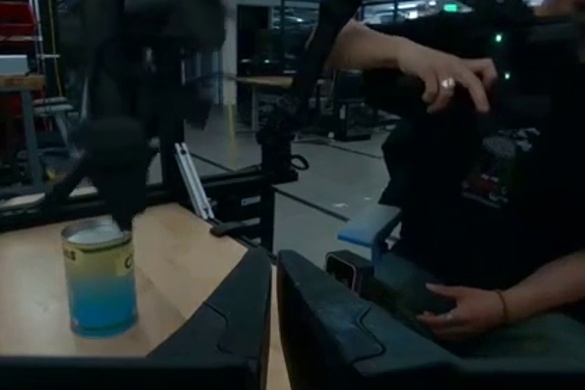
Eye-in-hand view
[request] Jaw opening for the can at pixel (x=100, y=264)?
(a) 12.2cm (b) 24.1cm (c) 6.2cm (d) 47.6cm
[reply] (c) 6.2cm
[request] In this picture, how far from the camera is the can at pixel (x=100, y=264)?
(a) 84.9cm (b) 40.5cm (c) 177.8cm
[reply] (b) 40.5cm
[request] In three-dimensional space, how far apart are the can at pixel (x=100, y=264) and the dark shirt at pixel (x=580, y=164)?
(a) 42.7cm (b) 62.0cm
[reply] (b) 62.0cm
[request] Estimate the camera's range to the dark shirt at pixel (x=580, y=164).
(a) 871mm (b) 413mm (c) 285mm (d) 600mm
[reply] (d) 600mm
